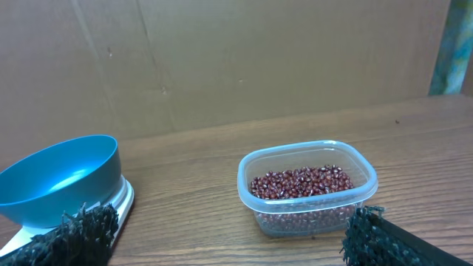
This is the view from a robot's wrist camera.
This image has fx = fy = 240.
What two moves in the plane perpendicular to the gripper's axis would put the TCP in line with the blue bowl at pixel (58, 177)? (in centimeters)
Aligning the claw with the blue bowl at pixel (58, 177) in the gripper's own frame takes 30.2 cm to the left and 16.8 cm down.

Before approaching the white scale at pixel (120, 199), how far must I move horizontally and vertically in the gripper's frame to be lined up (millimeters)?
Move the gripper 177 mm to the left and 177 mm down.

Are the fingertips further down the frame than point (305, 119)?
Yes.

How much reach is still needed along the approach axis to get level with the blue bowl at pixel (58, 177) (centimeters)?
Roughly 26.2 cm ahead of the tips.

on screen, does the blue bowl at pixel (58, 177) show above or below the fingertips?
In the photo, the blue bowl at pixel (58, 177) is above the fingertips.

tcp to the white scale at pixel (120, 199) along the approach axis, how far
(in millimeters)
218 mm along the approach axis.

